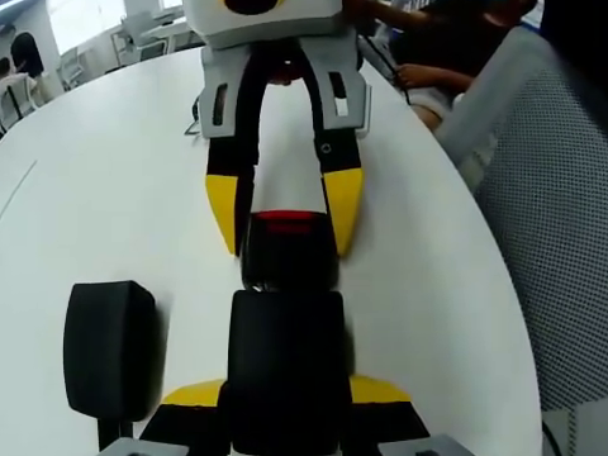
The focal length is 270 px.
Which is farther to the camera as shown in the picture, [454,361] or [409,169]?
[409,169]

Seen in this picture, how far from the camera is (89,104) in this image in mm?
365

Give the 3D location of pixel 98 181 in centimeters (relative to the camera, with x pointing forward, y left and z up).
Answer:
(20.7, 20.3, 5.2)

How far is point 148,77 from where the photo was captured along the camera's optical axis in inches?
15.91

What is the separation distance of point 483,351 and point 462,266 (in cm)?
5.9

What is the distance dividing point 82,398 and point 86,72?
4420 millimetres

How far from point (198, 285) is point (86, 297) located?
2.65 inches

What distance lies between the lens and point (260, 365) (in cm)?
9.4

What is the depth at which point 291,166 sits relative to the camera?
0.213 meters

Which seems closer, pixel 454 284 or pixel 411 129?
pixel 454 284

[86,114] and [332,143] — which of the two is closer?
[332,143]

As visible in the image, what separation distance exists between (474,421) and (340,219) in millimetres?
141

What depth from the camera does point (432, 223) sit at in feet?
0.596

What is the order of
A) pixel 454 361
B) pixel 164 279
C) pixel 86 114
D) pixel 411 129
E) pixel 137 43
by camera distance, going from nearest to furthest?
pixel 454 361 < pixel 164 279 < pixel 411 129 < pixel 86 114 < pixel 137 43

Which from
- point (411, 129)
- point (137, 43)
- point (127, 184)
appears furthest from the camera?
point (137, 43)

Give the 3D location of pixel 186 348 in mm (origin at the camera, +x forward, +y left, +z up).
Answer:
(122, 62, -64)

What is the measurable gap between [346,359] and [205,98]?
16.5 cm

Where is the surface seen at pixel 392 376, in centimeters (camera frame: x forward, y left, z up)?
(11.7, -4.7, -7.5)

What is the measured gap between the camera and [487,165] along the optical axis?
22.2 cm

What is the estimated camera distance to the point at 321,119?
0.137 meters

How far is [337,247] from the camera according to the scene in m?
0.149

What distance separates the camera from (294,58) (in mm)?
153

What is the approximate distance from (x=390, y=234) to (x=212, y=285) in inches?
4.64
